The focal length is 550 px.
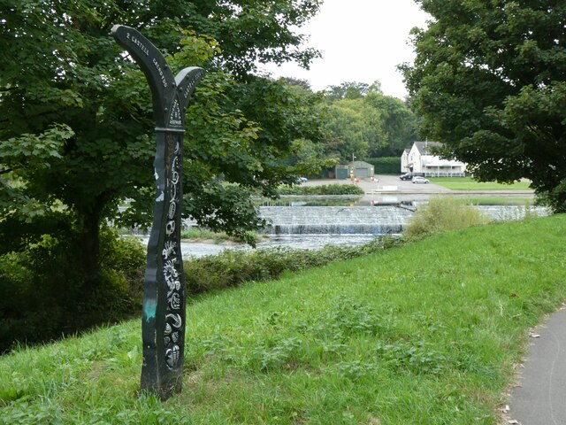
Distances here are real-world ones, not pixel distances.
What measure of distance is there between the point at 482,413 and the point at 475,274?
4.83m

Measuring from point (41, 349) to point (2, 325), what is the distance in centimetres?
433

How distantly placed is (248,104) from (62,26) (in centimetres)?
439

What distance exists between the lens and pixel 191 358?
495cm

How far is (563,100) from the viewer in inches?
634

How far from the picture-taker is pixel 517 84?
19422mm

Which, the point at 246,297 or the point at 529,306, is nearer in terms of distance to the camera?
the point at 529,306

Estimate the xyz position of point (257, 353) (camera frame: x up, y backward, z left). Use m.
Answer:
(-1.24, -4.86, 0.22)

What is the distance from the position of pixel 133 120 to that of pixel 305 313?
589 cm

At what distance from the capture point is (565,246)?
1074 centimetres

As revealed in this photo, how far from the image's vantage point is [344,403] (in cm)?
404

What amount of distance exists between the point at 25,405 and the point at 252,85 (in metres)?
9.87

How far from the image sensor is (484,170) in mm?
20562

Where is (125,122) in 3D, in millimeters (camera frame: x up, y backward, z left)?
(1692, -10422, 2976)

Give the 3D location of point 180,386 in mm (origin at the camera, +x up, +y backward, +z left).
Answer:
(-1340, -4262, 787)

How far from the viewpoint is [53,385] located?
425cm

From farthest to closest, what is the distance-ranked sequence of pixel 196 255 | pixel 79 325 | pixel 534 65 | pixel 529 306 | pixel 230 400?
pixel 196 255, pixel 534 65, pixel 79 325, pixel 529 306, pixel 230 400

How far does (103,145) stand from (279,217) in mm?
23945

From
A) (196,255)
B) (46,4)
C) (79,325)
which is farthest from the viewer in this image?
(196,255)

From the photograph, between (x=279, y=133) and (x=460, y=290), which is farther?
(x=279, y=133)

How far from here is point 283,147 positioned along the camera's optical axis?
44.4 ft

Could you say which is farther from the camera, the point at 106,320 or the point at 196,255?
the point at 196,255

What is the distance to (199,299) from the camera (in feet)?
35.2
